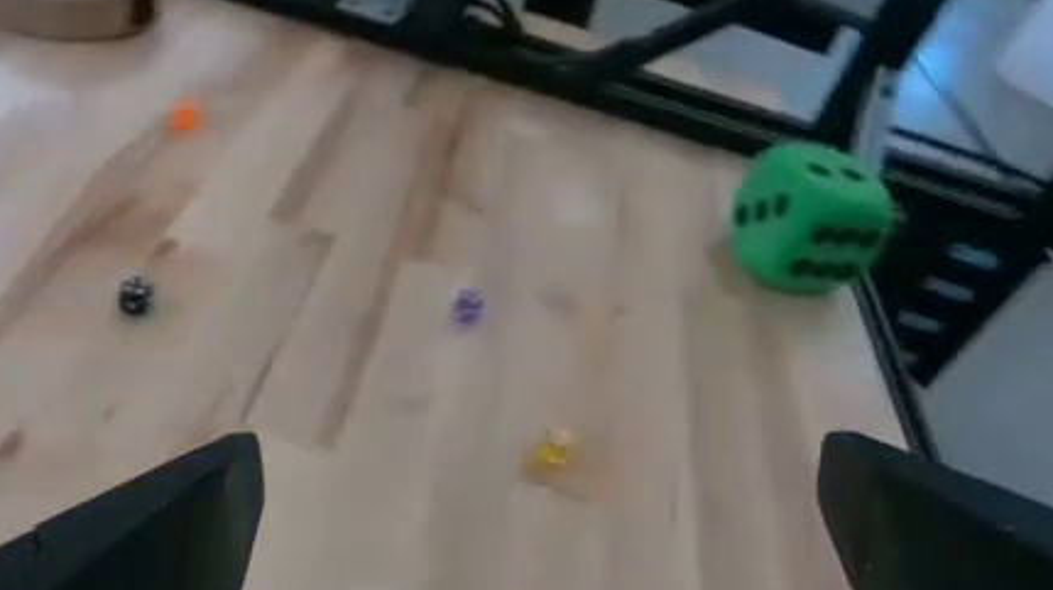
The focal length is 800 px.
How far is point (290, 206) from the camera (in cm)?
49.2
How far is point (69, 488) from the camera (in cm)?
31.9
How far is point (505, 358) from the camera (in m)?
0.440
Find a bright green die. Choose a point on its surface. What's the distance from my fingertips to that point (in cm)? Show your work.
Where the fingertips would meet: at (548, 461), depth ≈ 11.0 cm
Bright green die: at (814, 216), depth ≈ 52.3 cm
Forward = object depth − fingertip depth = 52.3 − 11.0 = 41.3 cm
Right of the fingertips ≈ 21.4 cm
Down from the fingertips ≈ -8.9 cm
Total distance = √(forward² + right² + down²) = √(41.3² + 21.4² + (-8.9)²) = 47.4 cm
